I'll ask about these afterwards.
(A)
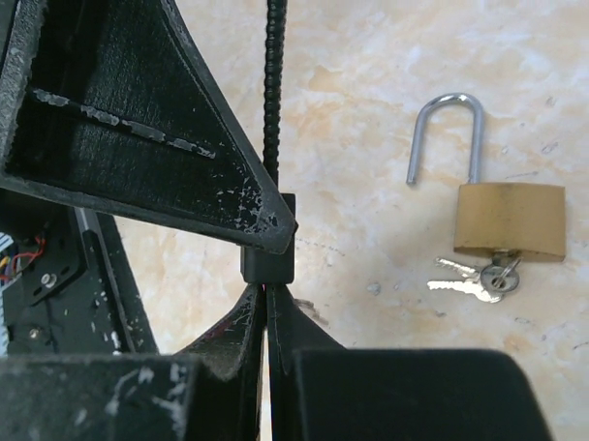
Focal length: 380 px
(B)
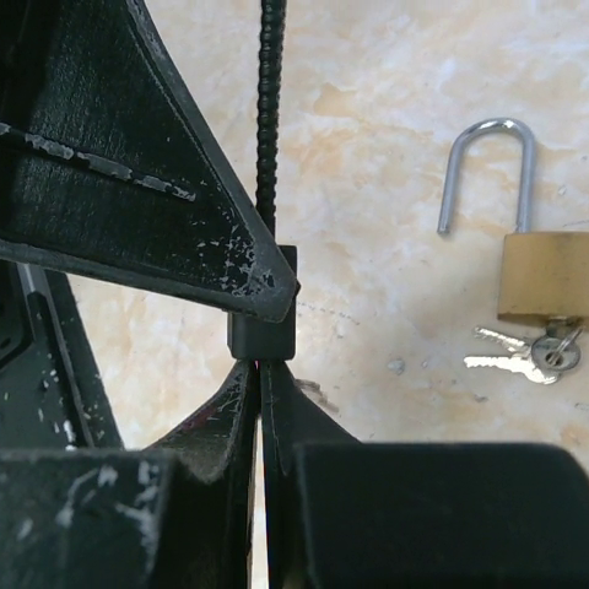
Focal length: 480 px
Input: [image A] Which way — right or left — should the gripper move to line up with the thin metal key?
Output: right
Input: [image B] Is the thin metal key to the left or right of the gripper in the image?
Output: right
